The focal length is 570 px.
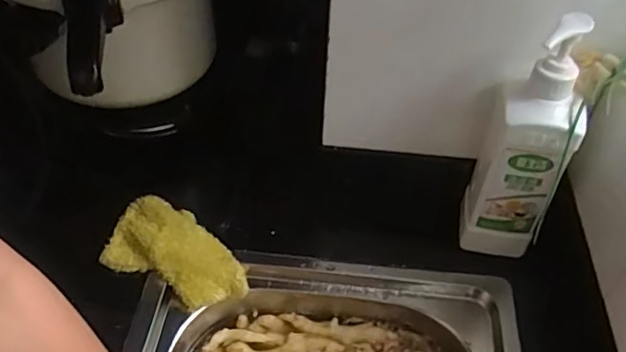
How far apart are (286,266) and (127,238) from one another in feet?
0.617

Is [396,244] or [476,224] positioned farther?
[396,244]

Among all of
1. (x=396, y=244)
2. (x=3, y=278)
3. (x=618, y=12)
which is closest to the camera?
(x=3, y=278)

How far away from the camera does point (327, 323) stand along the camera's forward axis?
68.0 centimetres

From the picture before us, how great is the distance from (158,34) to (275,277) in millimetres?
352

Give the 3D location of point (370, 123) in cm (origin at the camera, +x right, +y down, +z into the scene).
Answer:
(6.6, -6.0, 67.1)

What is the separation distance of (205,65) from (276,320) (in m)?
0.359

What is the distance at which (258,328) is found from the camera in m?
0.672

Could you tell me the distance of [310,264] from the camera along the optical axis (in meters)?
0.665

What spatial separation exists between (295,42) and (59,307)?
666mm

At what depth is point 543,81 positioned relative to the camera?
1.761ft

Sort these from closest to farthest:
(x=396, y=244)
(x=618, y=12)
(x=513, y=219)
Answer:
(x=618, y=12) → (x=513, y=219) → (x=396, y=244)

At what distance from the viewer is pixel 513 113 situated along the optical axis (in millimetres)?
546

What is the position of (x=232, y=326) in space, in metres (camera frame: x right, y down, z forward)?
(-0.097, 0.183, 0.676)

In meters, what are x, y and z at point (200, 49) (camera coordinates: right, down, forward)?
(-0.150, -0.166, 0.773)

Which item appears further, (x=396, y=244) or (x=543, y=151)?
(x=396, y=244)

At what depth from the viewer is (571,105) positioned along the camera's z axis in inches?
21.77

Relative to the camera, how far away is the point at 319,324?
0.681 meters

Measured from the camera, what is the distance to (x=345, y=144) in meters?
0.689

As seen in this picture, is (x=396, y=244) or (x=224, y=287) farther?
(x=396, y=244)

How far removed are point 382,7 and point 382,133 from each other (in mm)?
158

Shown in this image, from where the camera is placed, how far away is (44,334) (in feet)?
1.315
